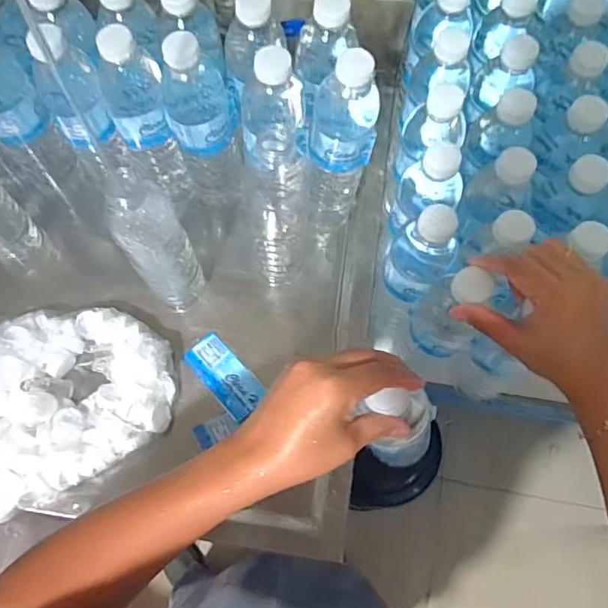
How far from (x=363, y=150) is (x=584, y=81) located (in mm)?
213

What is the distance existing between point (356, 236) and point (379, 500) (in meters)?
0.63

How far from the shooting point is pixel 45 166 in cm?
60.7

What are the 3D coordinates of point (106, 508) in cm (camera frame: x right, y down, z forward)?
(-14.0, 14.6, 34.4)

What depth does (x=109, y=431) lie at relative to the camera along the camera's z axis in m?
0.51

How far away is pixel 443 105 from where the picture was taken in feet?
1.65

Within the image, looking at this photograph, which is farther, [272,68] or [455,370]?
[455,370]

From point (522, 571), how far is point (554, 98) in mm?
1146

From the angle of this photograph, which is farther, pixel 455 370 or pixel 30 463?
pixel 455 370

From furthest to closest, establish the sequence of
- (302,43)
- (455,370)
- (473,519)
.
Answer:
(473,519) → (455,370) → (302,43)

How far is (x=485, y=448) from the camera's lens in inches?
55.66

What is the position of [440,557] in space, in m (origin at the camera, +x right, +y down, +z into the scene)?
(0.379, 0.715, 1.398)

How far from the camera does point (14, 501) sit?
479 millimetres

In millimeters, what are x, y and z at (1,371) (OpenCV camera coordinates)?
(-320, 74, 526)

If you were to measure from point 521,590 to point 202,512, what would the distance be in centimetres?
122.1

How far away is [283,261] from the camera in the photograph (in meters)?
0.61

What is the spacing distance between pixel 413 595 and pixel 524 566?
326 mm

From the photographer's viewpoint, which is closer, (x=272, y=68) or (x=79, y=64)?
(x=272, y=68)

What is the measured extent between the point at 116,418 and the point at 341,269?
0.30m

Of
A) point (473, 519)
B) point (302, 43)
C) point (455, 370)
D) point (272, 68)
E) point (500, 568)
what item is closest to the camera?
point (272, 68)

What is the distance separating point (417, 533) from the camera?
4.707 feet

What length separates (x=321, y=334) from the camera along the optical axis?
23.07 inches

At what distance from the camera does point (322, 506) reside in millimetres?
507
